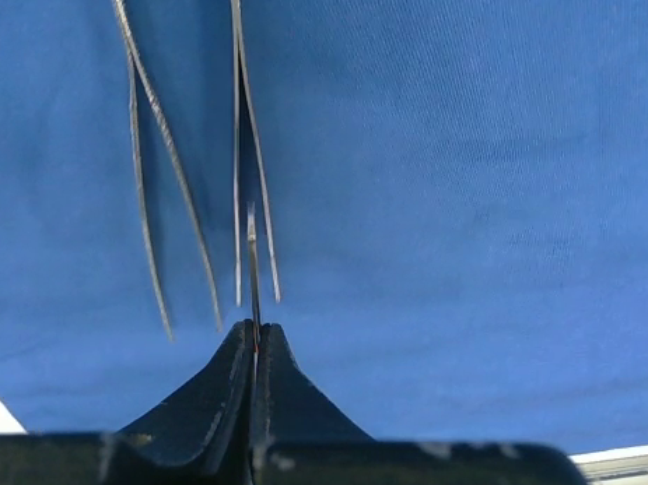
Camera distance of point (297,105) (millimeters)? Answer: 133mm
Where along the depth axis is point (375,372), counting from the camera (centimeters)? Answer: 25cm
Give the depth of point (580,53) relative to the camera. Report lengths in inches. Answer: 5in
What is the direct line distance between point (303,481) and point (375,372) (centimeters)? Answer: 22cm
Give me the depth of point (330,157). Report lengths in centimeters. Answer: 15cm
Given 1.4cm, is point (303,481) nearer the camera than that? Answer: no
